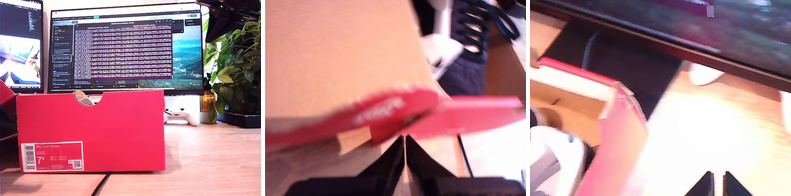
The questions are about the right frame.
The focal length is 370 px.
> How far is the point at (554, 90) from me, looking through this camera in millimetres?
419
> Camera distance of the point at (725, 6) in millimetres?
267
> is the camera less than 250 mm away from the box located at (602, 159)
Answer yes or no.
No.
> For the log: distance between the point at (603, 117) and the box located at (602, 159) in millimetres?
43
> From this vantage point, how far off is the point at (547, 13) in millimetres?
404
> Which is at less depth: the point at (556, 50) or the point at (603, 117)?
point at (603, 117)
> Estimate how far from the lens the point at (599, 56) is. Give it in millimetres.
510
> From where this photo was taken, how far away is the point at (553, 112) in millimetres?
477
